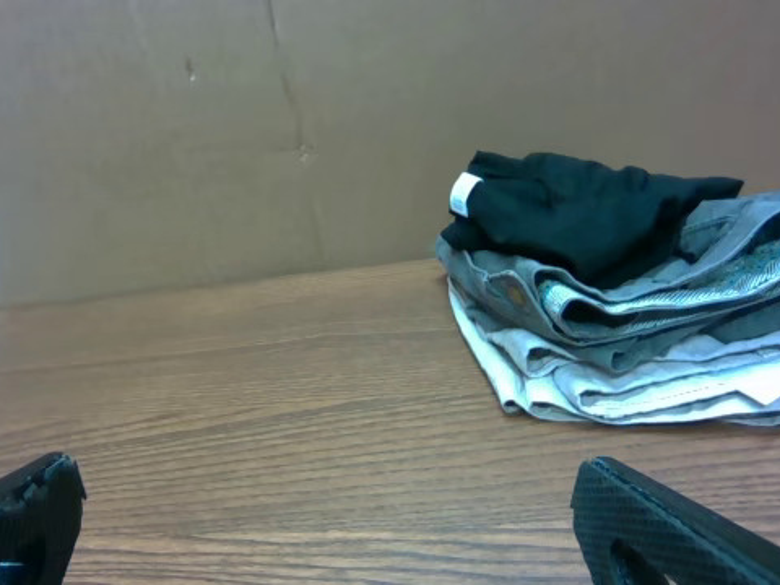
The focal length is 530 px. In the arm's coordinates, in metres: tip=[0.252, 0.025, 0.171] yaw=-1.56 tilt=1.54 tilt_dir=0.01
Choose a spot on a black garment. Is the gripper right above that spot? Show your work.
Black garment: at (582, 216)
Spot straight below the gripper: below the picture
Offset right in the picture ≈ 0.170 m
Offset up in the picture ≈ 0.287 m
Picture right, in the arm's axes = (cos(yaw), sin(yaw)) = (cos(-1.56), sin(-1.56)) = (0.011, -1.000)
Picture up, in the arm's axes = (-sin(yaw), cos(yaw)) = (1.000, 0.011)
Move = offset right · picture right + offset up · picture up = 0.170 · (0.011, -1.000) + 0.287 · (1.000, 0.011) = (0.289, -0.167) m
Goal = tip + move = (0.252, 0.025) + (0.289, -0.167) = (0.541, -0.142) m
Distance to move = √(0.289² + (-0.167)²) = 0.334 m
Lined up (within 0.02 m)? 0.334 ≥ 0.02, so no
